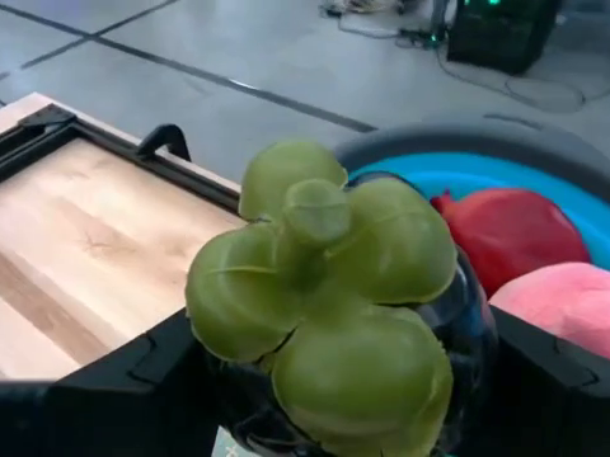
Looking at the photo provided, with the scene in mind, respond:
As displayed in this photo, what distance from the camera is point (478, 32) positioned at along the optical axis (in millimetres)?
2511

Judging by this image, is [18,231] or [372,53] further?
[372,53]

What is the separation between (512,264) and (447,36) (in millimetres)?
2862

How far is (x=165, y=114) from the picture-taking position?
2235 millimetres

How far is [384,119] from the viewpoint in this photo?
218.1 cm

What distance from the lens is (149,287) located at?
43.1cm

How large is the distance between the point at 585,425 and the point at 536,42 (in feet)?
9.707

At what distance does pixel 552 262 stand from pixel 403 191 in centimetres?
15.1

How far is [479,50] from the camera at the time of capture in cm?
256.2

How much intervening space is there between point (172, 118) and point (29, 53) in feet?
4.677

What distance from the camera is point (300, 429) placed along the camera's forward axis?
0.212ft

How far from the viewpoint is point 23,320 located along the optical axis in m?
0.404

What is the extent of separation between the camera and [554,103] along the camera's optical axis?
2271 mm

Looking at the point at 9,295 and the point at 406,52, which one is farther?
the point at 406,52

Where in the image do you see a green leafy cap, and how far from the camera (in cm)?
[323, 272], 6.5 cm

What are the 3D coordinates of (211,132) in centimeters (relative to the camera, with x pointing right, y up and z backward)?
(-48.0, 49.1, -211.7)

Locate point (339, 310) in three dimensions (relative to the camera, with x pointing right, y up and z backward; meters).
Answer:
(0.005, -0.013, -0.063)

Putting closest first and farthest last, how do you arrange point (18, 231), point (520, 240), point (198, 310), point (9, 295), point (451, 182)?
1. point (198, 310)
2. point (520, 240)
3. point (451, 182)
4. point (9, 295)
5. point (18, 231)
